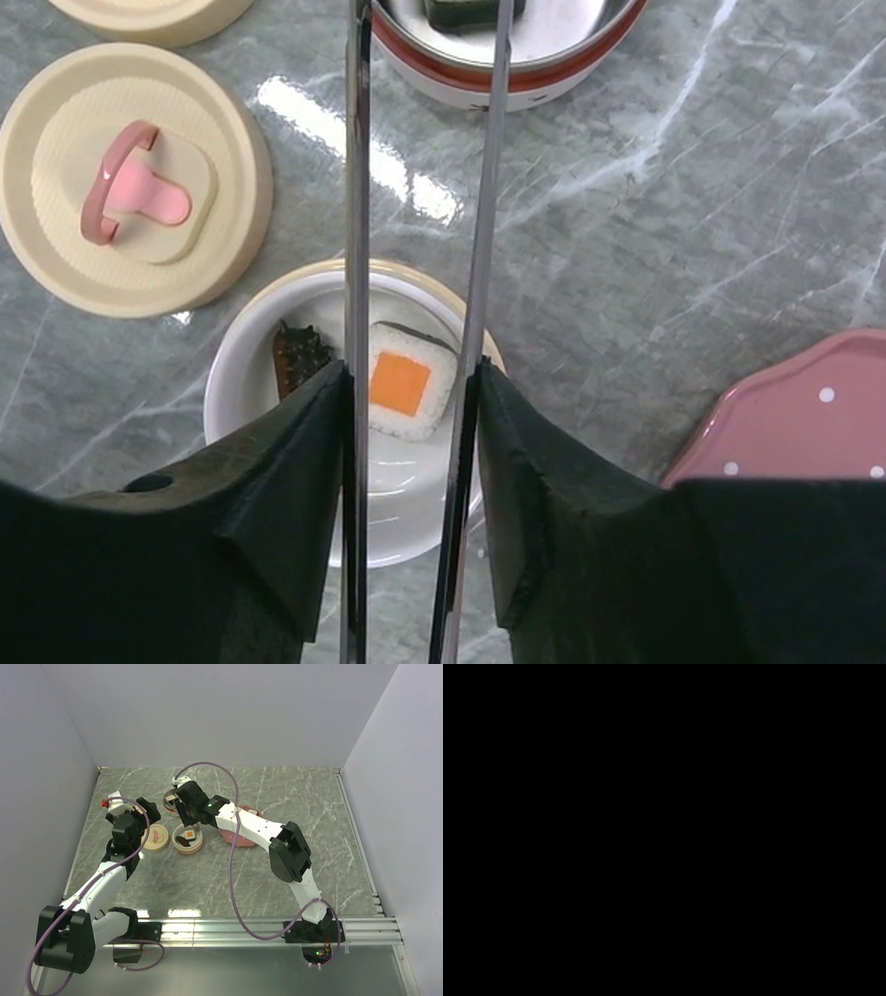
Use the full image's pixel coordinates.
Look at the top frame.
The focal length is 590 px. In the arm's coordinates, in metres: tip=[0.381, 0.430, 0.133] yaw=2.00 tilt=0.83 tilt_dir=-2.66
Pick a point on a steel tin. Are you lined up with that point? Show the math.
Steel tin: at (600, 40)
Spot straight below the gripper: (432, 341)
Gap right in the picture ≈ 0.060 m
Gap up in the picture ≈ 0.108 m
Picture right, in the arm's axes = (cos(yaw), sin(yaw)) = (cos(2.00), sin(2.00)) = (-0.416, 0.909)
Picture up, in the arm's axes = (-sin(yaw), cos(yaw)) = (-0.909, -0.416)
Move = gap right × picture right + gap up × picture up = 0.060 × (-0.416, 0.909) + 0.108 × (-0.909, -0.416) = (-0.123, 0.010) m
Target = tip + move = (0.381, 0.430) + (-0.123, 0.010) = (0.258, 0.440) m
Length of the move = √((-0.123)² + 0.010²) = 0.123 m
Lined up (within 0.02 m)? 0.123 ≥ 0.02, so no
